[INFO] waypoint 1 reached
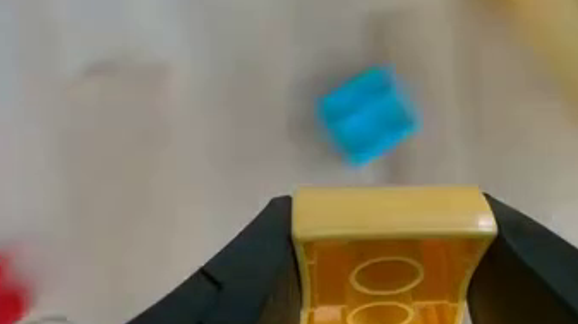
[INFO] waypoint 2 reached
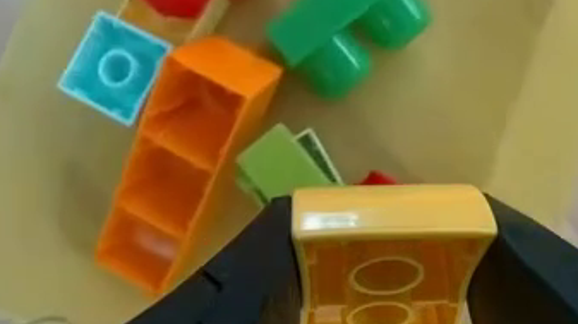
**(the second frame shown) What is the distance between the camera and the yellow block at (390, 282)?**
Roughly 0.095 m.

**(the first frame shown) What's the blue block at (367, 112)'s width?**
That'd be about 0.036 m.

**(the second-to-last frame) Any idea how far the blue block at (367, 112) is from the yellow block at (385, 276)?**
Estimated: 0.141 m.

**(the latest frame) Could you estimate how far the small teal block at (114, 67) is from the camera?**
About 0.203 m from the camera.

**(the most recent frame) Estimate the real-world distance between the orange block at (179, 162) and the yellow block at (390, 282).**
Best guess: 0.129 m.

